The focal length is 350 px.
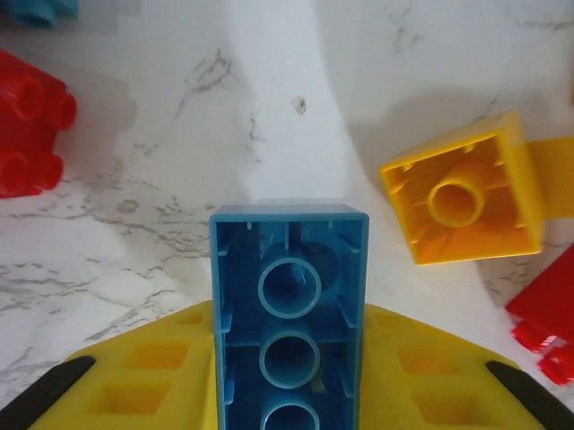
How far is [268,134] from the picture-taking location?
0.336 ft

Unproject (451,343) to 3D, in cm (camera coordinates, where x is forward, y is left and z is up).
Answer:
(7.0, -3.3, -2.6)

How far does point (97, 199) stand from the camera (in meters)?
0.10

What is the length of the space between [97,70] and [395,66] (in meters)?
0.09

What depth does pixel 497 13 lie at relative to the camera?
10.7cm

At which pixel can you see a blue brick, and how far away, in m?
(289, 287), 0.083 m

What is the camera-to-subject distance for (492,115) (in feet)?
0.36

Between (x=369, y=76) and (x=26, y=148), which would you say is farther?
(x=369, y=76)

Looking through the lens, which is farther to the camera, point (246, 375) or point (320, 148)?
point (320, 148)

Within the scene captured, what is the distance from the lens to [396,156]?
0.352ft

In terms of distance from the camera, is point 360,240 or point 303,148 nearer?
point 360,240

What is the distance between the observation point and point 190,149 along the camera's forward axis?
0.329 ft

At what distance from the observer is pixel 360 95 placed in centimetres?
10.4

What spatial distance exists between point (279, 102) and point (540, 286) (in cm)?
10.3

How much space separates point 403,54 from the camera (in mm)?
105

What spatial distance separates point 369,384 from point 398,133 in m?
0.07

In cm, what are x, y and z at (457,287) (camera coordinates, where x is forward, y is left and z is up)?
(11.5, -5.7, -2.4)

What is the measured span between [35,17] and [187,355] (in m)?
0.09
